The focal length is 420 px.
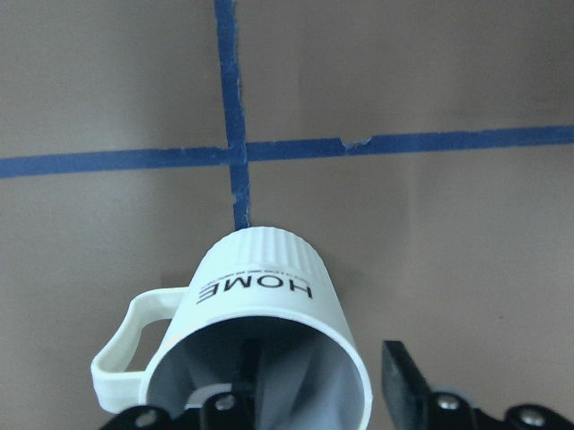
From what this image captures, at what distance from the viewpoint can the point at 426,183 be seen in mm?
224

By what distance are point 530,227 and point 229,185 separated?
16.9 centimetres

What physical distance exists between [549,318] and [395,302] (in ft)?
0.317

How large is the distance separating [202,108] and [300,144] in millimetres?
53

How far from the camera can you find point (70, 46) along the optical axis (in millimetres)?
197

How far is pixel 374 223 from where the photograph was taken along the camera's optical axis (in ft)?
0.754

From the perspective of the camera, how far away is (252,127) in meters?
0.212

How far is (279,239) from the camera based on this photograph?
209mm

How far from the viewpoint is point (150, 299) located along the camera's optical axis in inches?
8.52

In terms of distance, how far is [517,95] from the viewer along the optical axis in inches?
8.31

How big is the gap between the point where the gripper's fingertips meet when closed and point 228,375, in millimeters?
72

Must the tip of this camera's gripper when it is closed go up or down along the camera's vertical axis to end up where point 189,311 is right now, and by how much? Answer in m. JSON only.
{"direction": "up", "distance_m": 0.023}

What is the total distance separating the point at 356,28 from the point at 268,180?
0.086 meters

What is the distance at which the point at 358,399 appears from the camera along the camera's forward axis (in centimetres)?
15.9

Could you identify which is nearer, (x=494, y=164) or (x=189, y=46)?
(x=189, y=46)

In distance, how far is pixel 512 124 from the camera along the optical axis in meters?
0.216

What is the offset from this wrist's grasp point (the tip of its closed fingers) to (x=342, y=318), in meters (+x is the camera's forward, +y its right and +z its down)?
(0.001, 0.008, -0.018)

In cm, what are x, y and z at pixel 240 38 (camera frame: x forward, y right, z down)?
(19.9, -2.3, -8.5)

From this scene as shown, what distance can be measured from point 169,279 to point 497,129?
19.5 centimetres

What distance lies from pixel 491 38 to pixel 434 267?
0.404ft

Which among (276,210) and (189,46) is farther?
(276,210)

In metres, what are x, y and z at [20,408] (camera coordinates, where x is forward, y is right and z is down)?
(0.260, -0.169, 0.121)

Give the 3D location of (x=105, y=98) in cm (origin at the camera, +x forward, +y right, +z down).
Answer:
(20.5, -9.1, -5.9)

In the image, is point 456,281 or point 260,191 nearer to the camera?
point 260,191

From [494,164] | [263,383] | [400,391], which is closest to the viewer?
[400,391]

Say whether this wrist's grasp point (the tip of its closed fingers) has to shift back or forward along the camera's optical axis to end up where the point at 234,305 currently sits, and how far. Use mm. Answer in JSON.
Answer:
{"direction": "back", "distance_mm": 20}

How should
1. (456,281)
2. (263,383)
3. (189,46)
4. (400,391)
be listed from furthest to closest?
(456,281), (189,46), (263,383), (400,391)
